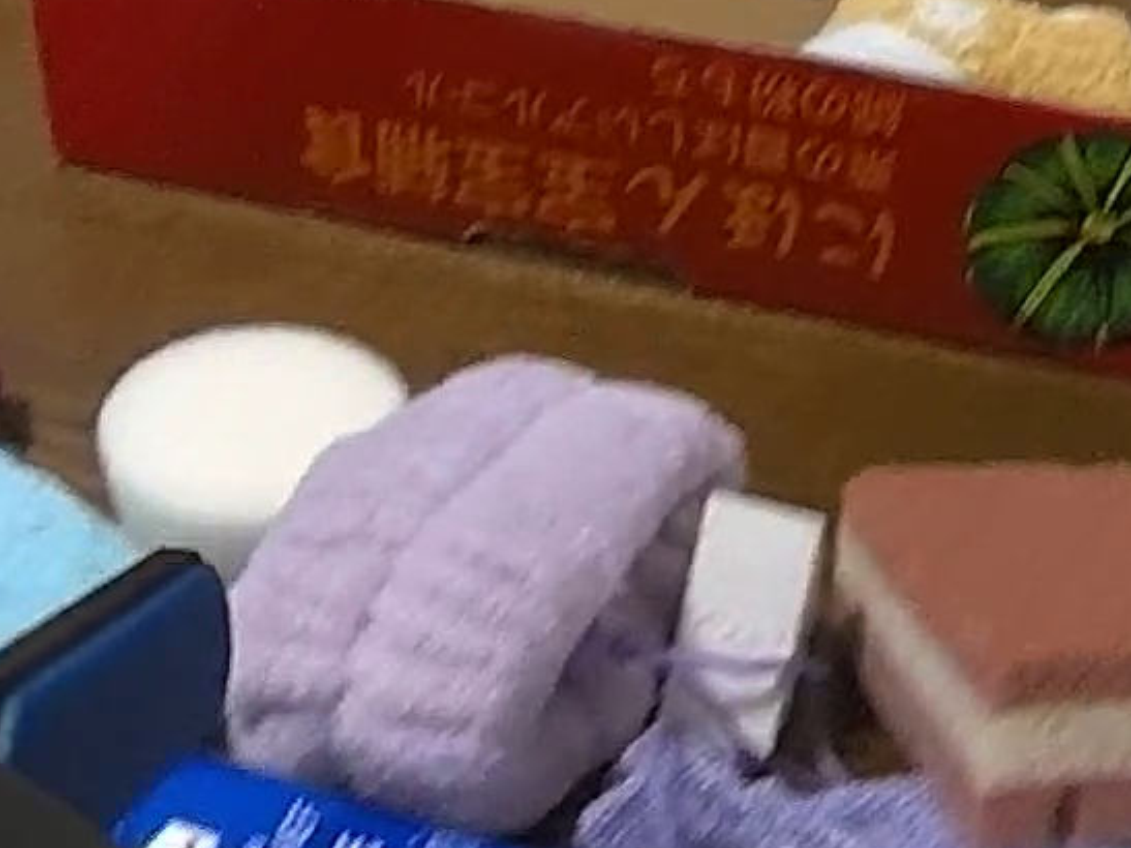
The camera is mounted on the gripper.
Operator: Confirm or deny: the lilac towel roll near column 457, row 611 is wider than 3 centimeters.
(A) No
(B) Yes
Robot: (B)
Operator: Where along the depth axis is the lilac towel roll near column 457, row 611, counting from the camera?
(A) 37.3 centimeters
(B) 21.9 centimeters
(C) 12.9 centimeters
(D) 63.3 centimeters
Robot: (B)
Operator: What is the distance between the pink layered sponge near column 1032, row 611 and the lilac towel roll near column 457, row 611, measured point to point?
(A) 8.3 centimeters
(B) 15.1 centimeters
Robot: (A)
